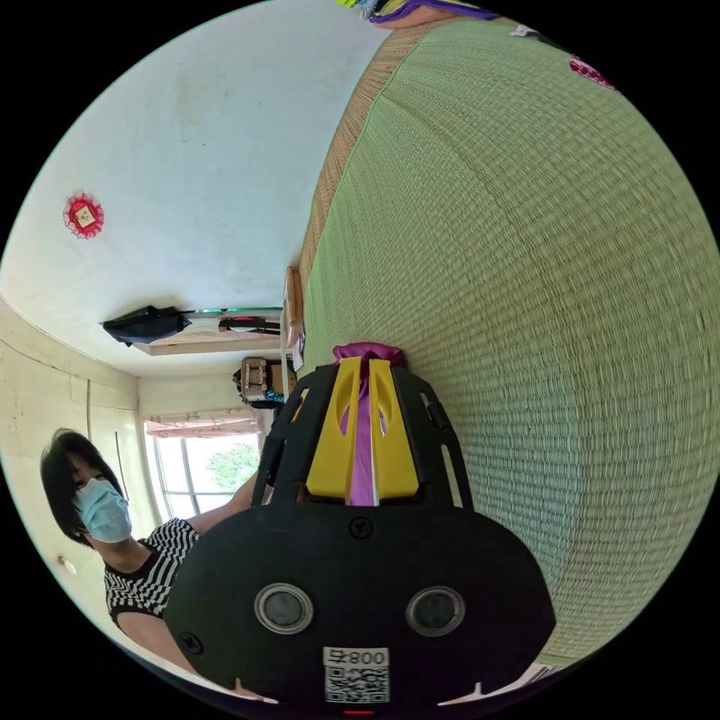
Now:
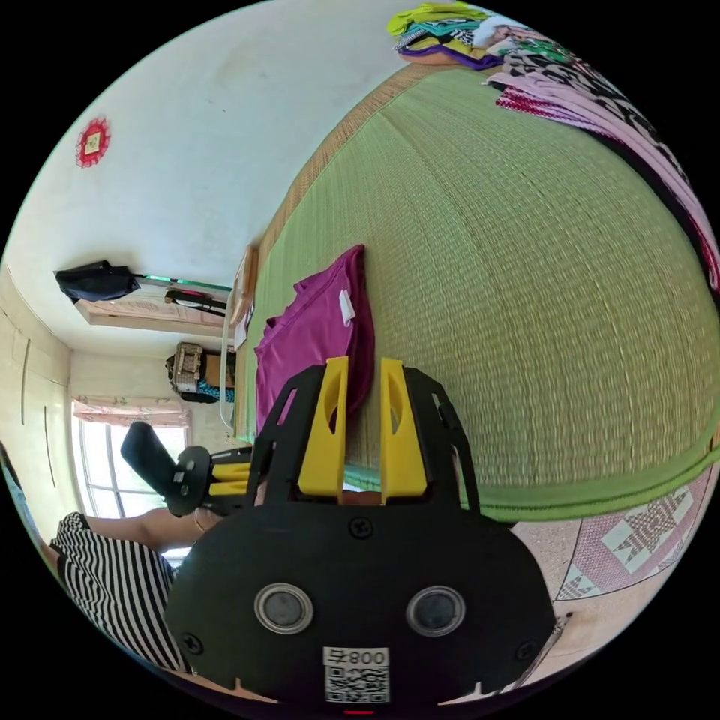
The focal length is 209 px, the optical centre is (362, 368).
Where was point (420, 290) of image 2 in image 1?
[481, 452]
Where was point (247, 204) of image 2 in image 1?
[273, 229]
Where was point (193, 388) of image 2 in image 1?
[262, 398]
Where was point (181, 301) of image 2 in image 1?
[235, 328]
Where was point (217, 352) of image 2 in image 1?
[280, 364]
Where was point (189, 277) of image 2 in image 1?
[238, 304]
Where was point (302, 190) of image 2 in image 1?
[324, 208]
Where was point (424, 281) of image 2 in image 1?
[489, 443]
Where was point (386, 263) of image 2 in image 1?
[438, 378]
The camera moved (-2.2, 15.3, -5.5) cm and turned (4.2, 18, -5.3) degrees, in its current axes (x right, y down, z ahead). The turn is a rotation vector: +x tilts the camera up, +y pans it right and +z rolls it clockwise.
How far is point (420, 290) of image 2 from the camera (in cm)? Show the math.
In image 1: (481, 452)
Lens distortion: too large to triangulate
Estimated depth ≈ 19.8 cm
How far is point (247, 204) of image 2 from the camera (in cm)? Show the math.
In image 1: (273, 229)
Lens distortion: too large to triangulate
Estimated depth ≈ 68.7 cm
